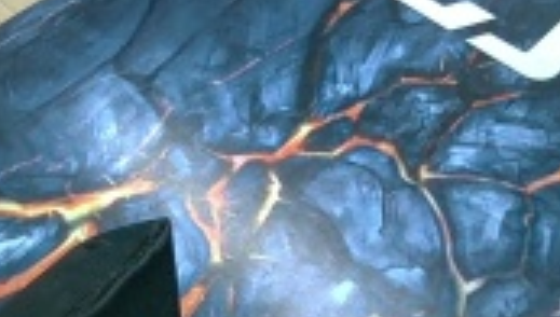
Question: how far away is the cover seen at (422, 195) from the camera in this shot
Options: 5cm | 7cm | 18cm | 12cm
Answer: 12cm

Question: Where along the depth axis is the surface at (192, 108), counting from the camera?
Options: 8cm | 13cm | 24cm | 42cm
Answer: 13cm

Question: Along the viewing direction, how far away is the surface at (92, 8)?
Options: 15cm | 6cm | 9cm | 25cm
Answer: 15cm

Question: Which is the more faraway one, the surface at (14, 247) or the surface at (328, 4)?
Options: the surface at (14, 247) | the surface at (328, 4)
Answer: the surface at (328, 4)

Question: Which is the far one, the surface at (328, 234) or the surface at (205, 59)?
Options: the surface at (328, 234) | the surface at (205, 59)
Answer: the surface at (205, 59)

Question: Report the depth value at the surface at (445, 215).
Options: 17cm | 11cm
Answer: 11cm

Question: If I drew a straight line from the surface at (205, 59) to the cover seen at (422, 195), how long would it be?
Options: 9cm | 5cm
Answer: 5cm

